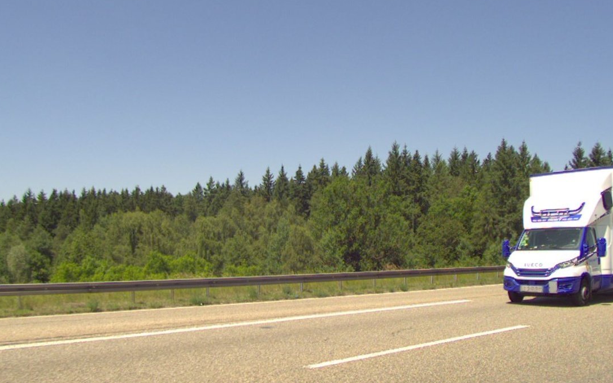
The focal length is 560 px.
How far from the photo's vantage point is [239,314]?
12618 mm

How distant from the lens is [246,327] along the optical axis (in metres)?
10.3

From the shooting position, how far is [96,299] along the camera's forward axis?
655 inches

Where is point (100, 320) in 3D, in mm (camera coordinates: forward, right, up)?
(11952, -4569, -2731)

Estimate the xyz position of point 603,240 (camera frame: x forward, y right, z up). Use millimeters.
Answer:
(15672, 7907, -1300)

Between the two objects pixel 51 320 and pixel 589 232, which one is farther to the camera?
pixel 589 232

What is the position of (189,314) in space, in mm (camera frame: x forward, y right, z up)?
(12913, -2773, -2792)

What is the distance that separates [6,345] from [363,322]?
645 cm

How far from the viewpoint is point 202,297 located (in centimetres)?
1722

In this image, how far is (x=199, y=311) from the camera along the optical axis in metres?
13.8

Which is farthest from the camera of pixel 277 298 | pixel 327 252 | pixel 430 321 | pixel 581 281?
pixel 327 252

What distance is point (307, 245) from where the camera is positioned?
253 ft

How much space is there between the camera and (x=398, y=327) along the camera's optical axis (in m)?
10.5

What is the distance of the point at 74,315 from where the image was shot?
44.0ft

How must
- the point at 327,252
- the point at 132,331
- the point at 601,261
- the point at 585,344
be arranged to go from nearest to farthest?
1. the point at 585,344
2. the point at 132,331
3. the point at 601,261
4. the point at 327,252

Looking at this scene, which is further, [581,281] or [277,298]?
[277,298]

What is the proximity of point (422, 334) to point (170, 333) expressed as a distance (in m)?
4.32

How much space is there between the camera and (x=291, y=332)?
9588 millimetres

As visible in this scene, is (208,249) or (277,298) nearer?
(277,298)

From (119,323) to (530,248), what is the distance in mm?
11813

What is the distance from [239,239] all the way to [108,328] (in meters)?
66.2

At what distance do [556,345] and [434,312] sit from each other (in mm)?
4787

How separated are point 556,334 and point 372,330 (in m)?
3.04
